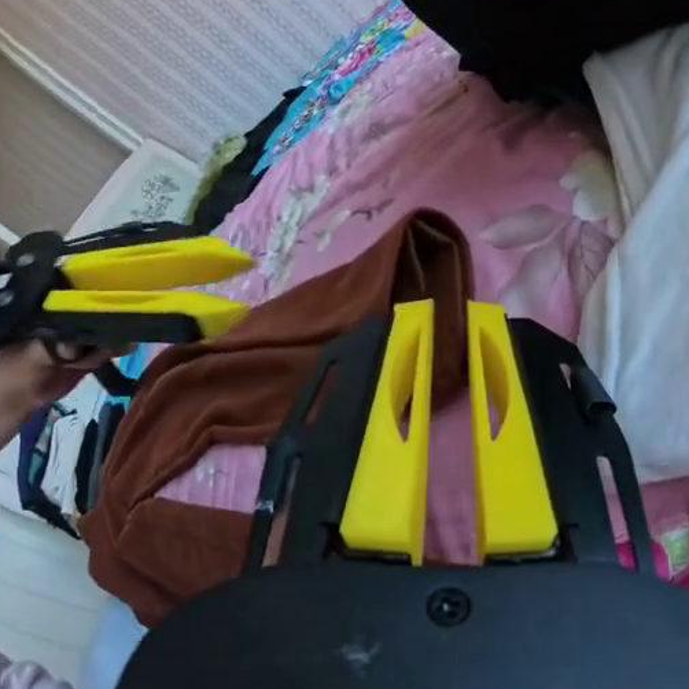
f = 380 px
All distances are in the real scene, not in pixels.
The distance separating the spot at pixel column 345, row 113 and the spot at pixel column 457, row 143 is roughly 41 cm.
The z-distance from the camera to the spot at pixel column 345, row 113 is 62 cm.
Measured from the camera, the spot at pixel column 607, row 122 is 16 cm away.
The distance from the spot at pixel column 607, row 122 to the spot at pixel column 512, row 590 is 23 cm.
From the viewpoint of this photo, the spot at pixel column 555, row 114 is 21 cm away.
The spot at pixel column 512, row 590 has a depth from the camera of 5 cm.
Between the spot at pixel column 338, row 254 and the spot at pixel column 555, row 114, the distance is 23 cm.
